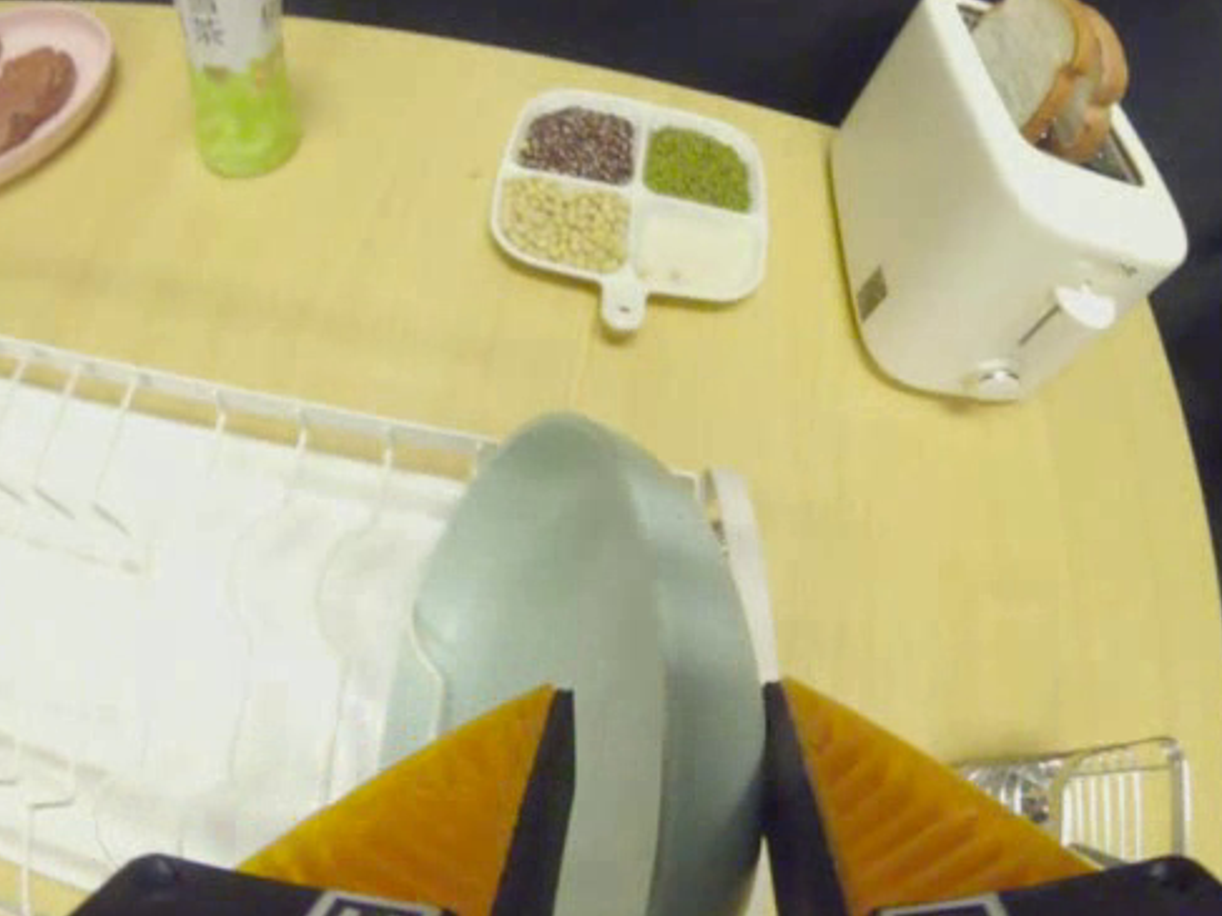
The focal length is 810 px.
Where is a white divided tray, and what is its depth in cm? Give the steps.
Pixel: (633, 194)
Endpoints: (496, 185), (766, 244)
Span in pixels = √((766 − 496)² + (244 − 185)²) = 276 px
True span ≈ 17.1 cm
Depth = focal length × true span ÷ span in pixels = 810 × 17.1 ÷ 276 = 50.2 cm
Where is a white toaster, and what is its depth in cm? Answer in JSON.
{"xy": [989, 209], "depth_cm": 36.0}
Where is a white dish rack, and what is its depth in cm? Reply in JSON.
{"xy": [33, 583], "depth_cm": 26.1}
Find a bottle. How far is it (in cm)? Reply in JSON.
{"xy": [227, 16], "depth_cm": 32.2}
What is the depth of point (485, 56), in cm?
55.4
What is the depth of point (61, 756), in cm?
22.3
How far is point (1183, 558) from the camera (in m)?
0.477
